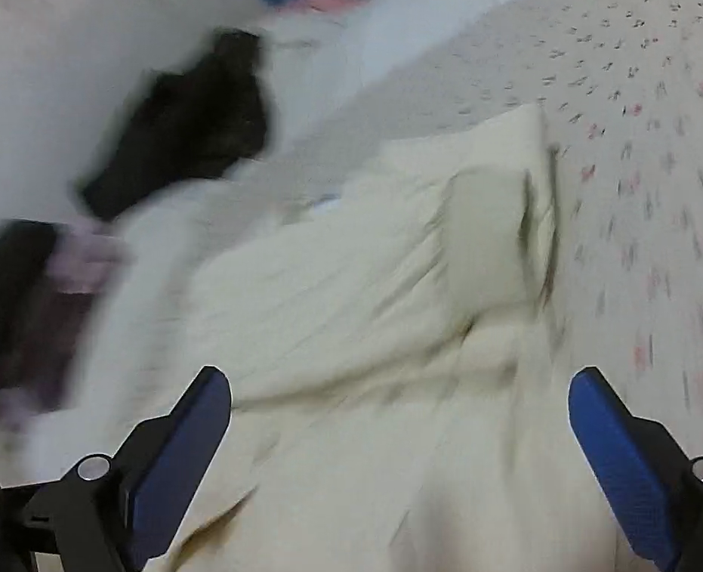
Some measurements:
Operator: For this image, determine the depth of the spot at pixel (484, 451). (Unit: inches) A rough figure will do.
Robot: 11
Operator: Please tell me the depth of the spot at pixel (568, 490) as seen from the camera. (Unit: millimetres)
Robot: 222
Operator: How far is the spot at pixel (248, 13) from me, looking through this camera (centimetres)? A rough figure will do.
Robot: 116
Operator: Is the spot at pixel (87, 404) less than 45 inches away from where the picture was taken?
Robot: Yes.
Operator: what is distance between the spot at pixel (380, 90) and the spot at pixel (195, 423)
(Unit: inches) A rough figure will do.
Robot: 28
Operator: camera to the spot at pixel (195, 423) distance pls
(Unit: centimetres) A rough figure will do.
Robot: 9
